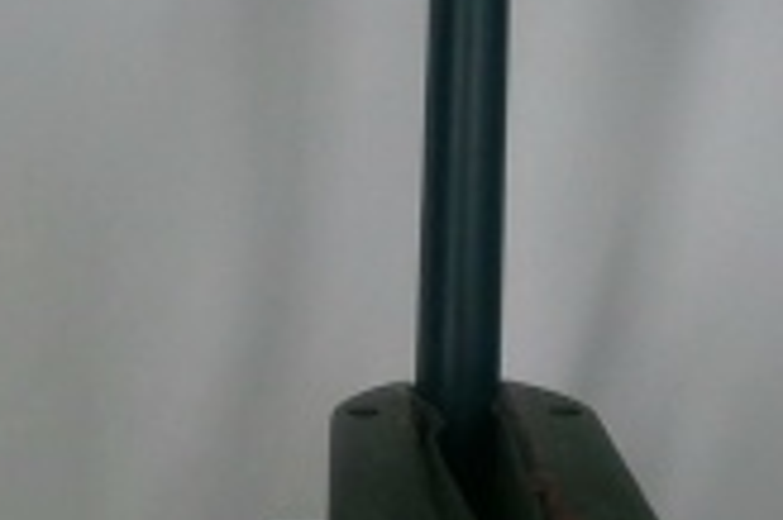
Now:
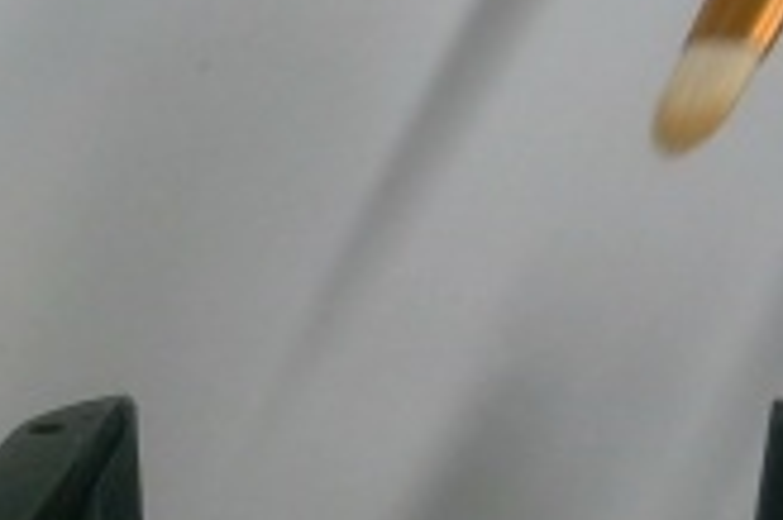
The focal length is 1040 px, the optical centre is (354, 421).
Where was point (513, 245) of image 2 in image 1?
[177, 327]
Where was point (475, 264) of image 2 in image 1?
[146, 352]
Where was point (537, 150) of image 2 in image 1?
[175, 233]
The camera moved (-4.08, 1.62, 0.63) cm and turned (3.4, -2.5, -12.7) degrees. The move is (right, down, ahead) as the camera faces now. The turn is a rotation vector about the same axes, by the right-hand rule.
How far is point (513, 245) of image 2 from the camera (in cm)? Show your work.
Same point in image 1: (177, 327)
Lens distortion: small
Corrected for the turn = (177, 327) rotated by (-3.4, 2.5, 12.7) degrees = (242, 358)
Shift in x = 242 − 513 = -271 px
Pixels from centre = 242 − 354 = -112 px
Depth = (focal length × move right − pixels from centre × move ahead) / shift = (1040 × (-4.08) − (-112) × 0.63) / (-271) = (-4243.2 − (-70.56)) / (-271) = -4172.64 / (-271) = 15.4 cm
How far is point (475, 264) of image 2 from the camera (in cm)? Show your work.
Same point in image 1: (146, 352)
Lens distortion: small
Corrected for the turn = (146, 352) rotated by (-3.4, 2.5, 12.7) degrees = (206, 375)
Shift in x = 206 − 475 = -269 px
Pixels from centre = 206 − 354 = -148 px
Depth = (focal length × move right − pixels from centre × move ahead) / shift = (1040 × (-4.08) − (-148) × 0.63) / (-269) = (-4243.2 − (-93.24)) / (-269) = -4149.96 / (-269) = 15.4 cm
